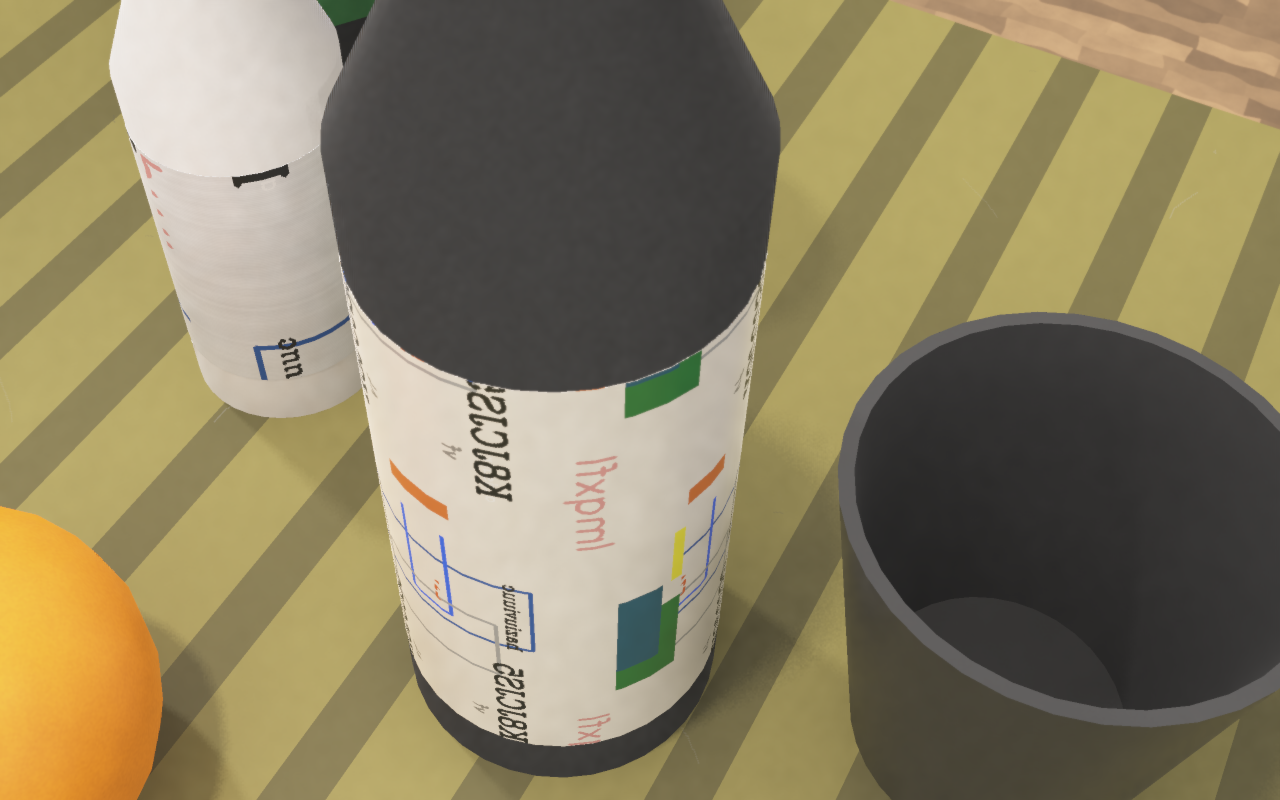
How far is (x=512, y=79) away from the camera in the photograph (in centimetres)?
19.6

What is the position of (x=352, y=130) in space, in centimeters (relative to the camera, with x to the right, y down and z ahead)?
(-4.0, -3.8, 21.4)

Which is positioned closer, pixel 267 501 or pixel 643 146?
pixel 643 146

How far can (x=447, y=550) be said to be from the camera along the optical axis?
0.876 feet

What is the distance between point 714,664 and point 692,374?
12.8 cm

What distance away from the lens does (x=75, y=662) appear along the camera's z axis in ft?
0.89

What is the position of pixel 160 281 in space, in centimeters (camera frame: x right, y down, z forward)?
(-13.0, -3.2, 41.3)

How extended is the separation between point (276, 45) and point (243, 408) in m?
0.11

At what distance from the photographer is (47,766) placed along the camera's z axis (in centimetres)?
26.5

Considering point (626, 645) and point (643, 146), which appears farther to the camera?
point (626, 645)

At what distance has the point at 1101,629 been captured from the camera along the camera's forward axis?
34.0 centimetres

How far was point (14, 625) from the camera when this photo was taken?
26.7 centimetres

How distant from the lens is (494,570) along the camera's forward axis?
0.27 m

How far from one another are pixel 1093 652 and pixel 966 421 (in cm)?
7.1

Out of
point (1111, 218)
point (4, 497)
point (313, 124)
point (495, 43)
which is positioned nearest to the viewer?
point (495, 43)

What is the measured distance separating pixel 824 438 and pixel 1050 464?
0.244 ft

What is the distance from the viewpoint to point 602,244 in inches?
8.10
